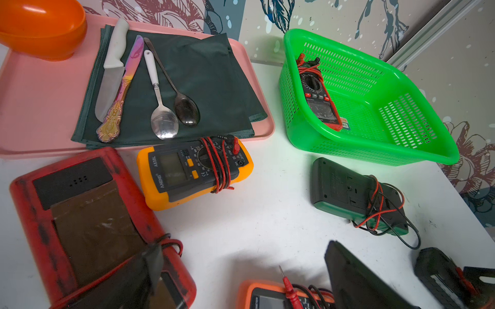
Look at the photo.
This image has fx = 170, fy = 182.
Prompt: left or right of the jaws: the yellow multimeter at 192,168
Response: left

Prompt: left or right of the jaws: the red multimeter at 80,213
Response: left

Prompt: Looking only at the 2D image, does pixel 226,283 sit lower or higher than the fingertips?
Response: lower

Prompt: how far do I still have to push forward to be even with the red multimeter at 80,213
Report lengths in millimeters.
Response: 56 millimeters

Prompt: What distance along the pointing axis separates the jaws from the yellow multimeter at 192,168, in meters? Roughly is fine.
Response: 0.12 meters

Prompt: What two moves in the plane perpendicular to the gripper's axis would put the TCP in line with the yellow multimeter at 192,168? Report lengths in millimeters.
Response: left 63 millimeters, then down 24 millimeters

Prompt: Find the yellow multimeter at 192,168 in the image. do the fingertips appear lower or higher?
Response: lower

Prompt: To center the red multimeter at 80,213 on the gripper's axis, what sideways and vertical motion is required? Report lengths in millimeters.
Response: left 152 millimeters, then down 33 millimeters

